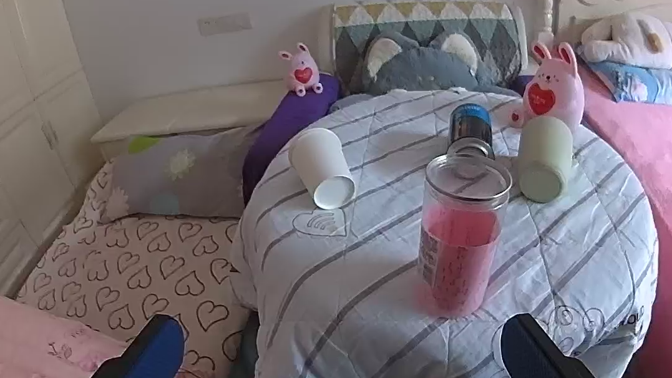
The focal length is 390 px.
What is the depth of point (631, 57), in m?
0.98
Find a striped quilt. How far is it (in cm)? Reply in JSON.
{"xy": [567, 257], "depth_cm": 35.4}
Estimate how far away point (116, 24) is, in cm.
151.4
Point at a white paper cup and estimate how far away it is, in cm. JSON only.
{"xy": [322, 166], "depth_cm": 45.7}
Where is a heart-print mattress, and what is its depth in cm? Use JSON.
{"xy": [130, 271], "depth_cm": 104.0}
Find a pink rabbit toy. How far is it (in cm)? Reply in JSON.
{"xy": [551, 95], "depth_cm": 53.1}
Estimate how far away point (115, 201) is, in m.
1.25
